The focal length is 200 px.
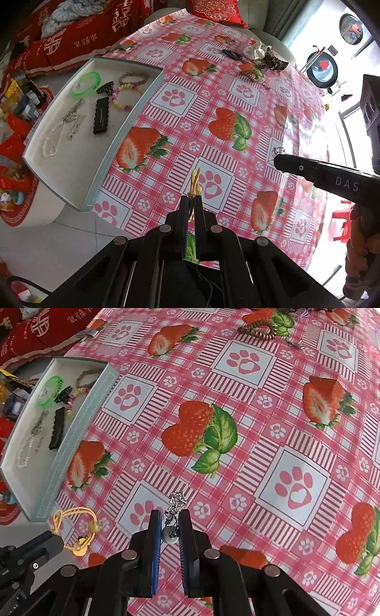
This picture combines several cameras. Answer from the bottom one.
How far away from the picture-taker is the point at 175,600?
198 mm

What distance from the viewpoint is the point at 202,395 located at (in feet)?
0.812

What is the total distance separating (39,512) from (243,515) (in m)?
0.303

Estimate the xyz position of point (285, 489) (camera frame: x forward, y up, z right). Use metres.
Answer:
(0.199, -0.029, 0.106)

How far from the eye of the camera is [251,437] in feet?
0.726

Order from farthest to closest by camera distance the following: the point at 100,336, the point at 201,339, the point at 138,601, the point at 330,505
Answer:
the point at 100,336 → the point at 201,339 → the point at 138,601 → the point at 330,505

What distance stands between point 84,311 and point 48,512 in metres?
1.200

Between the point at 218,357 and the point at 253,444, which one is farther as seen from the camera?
the point at 218,357

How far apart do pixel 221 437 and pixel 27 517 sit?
32.6 centimetres

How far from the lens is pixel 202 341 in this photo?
26.8cm

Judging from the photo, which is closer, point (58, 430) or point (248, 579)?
point (248, 579)

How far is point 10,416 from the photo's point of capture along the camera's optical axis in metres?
0.535

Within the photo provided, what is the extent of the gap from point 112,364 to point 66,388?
10.1 centimetres

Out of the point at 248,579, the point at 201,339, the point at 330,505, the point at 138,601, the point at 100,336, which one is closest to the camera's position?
the point at 248,579

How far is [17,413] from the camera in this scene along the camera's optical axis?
0.554 meters

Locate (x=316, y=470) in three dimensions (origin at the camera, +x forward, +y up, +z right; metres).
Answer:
(0.194, -0.008, 0.146)

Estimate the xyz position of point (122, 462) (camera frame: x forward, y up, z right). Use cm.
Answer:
(25.4, -0.1, -9.0)

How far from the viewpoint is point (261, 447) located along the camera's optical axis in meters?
0.216

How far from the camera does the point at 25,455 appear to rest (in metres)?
0.313

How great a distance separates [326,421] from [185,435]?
182 millimetres

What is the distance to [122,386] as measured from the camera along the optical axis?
0.933 ft

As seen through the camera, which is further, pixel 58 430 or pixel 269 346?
pixel 58 430

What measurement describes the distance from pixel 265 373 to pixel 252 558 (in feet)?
0.747
